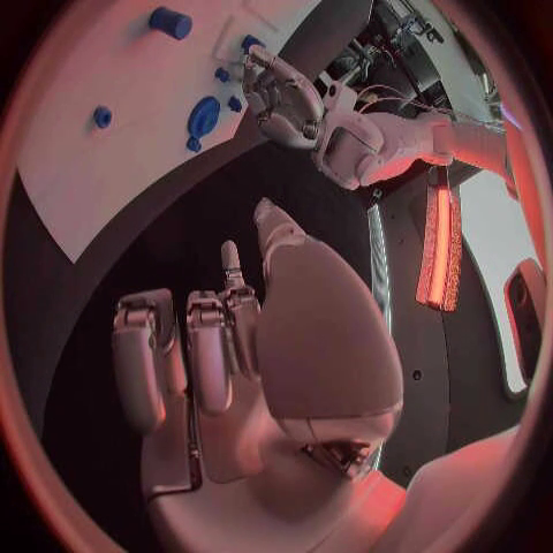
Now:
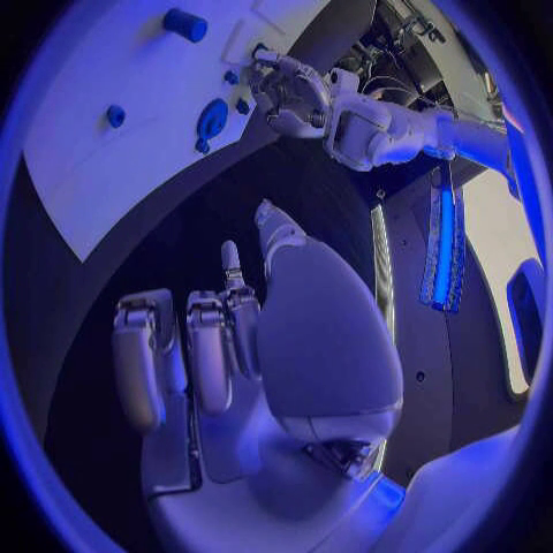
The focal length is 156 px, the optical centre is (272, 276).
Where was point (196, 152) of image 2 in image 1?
[188, 150]
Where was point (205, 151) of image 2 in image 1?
[197, 149]
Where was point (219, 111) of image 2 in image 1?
[210, 108]
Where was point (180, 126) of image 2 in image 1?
[170, 124]
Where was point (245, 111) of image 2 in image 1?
[238, 108]
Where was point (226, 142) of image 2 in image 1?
[218, 140]
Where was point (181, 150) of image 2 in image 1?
[173, 148]
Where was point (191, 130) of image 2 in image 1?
[182, 128]
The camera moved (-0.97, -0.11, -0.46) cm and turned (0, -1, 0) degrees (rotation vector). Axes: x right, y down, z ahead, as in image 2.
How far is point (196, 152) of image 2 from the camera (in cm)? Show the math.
In image 1: (188, 150)
Lens distortion: too large to triangulate
Estimated depth ~ 23.0 cm
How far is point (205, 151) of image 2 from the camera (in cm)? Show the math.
In image 1: (197, 149)
Lens distortion: too large to triangulate
Estimated depth ~ 22.3 cm
